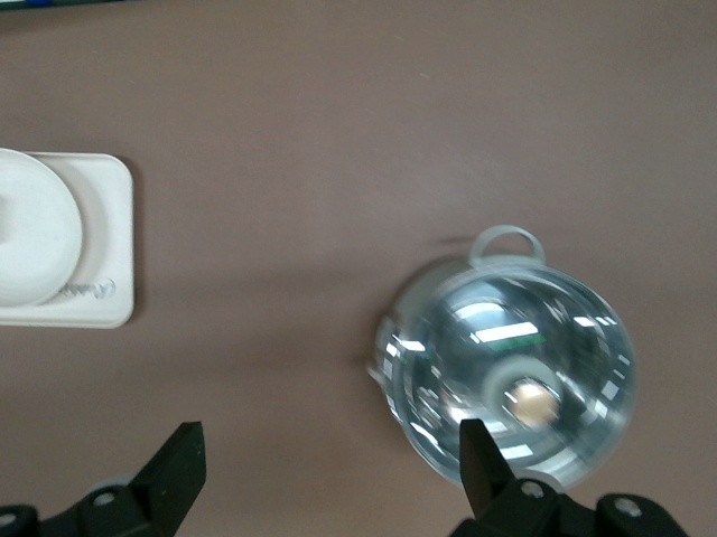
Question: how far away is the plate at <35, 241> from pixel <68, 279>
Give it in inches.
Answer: 2.5 in

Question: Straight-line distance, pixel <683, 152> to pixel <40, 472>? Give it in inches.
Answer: 36.8 in

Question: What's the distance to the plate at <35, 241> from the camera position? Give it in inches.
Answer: 21.7 in

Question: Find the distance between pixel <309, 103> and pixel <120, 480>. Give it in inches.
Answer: 21.9 in

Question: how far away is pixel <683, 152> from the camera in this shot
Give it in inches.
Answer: 21.1 in

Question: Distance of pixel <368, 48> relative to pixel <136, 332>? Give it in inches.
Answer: 18.3 in

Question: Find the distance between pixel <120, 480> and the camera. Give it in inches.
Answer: 22.7 in

